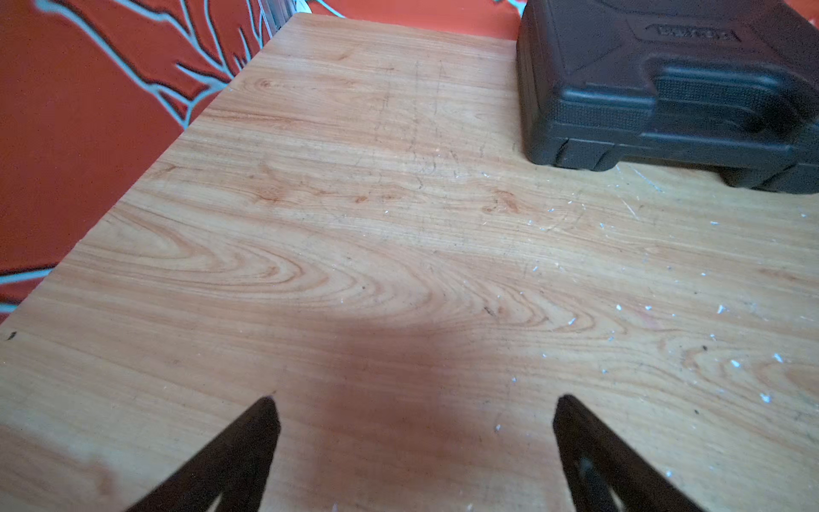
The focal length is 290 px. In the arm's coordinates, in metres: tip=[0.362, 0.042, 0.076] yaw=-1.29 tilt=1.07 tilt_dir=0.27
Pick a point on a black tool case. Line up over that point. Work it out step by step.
Black tool case: at (681, 80)
Spot straight below the gripper: (412, 426)
Gap right in the picture ≈ 0.195 m
Gap up in the picture ≈ 0.199 m
Picture right, in the arm's axes = (cos(yaw), sin(yaw)) = (cos(-1.29), sin(-1.29)) = (0.277, -0.961)
Picture up, in the arm's axes = (-sin(yaw), cos(yaw)) = (0.961, 0.277)
Move = gap right × picture right + gap up × picture up = 0.195 × (0.277, -0.961) + 0.199 × (0.961, 0.277) = (0.245, -0.132) m
Target = tip + move = (0.362, 0.042) + (0.245, -0.132) = (0.607, -0.090) m
Length of the move = √(0.245² + (-0.132)²) = 0.278 m
Lined up before the move (within 0.02 m)? 0.278 ≥ 0.02, so no
